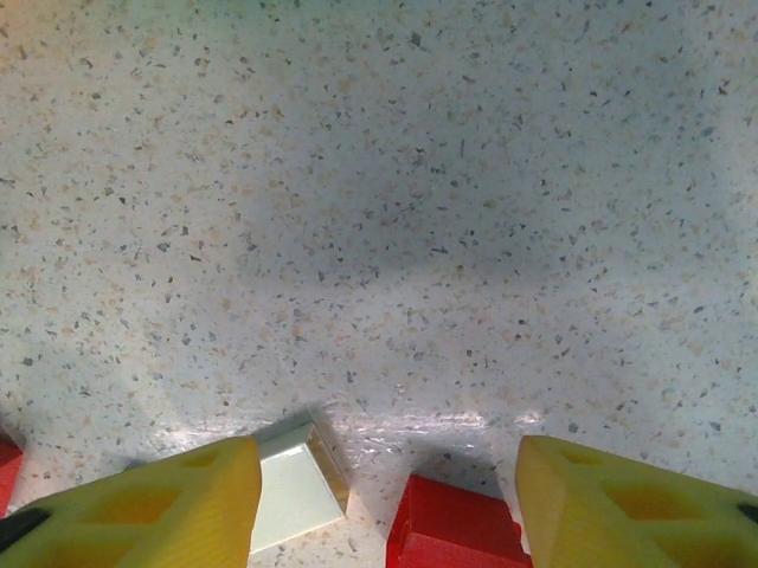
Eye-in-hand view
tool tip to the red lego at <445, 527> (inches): 3
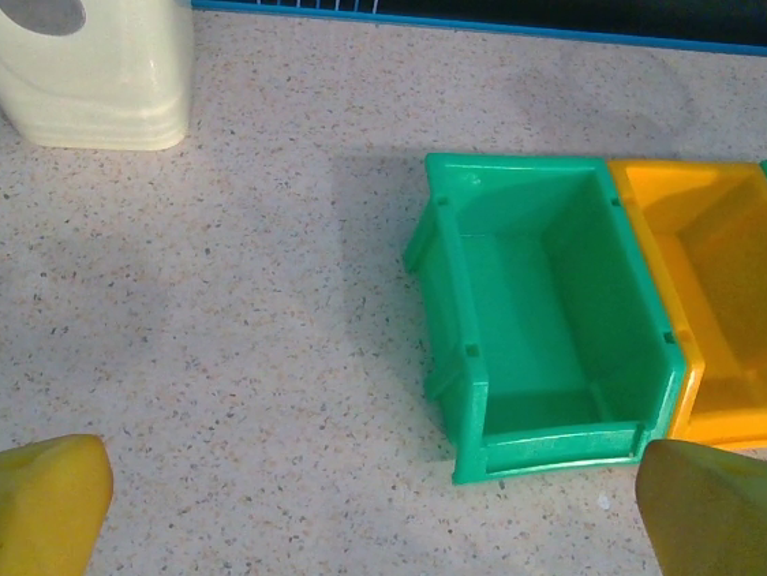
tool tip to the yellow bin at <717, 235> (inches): 15
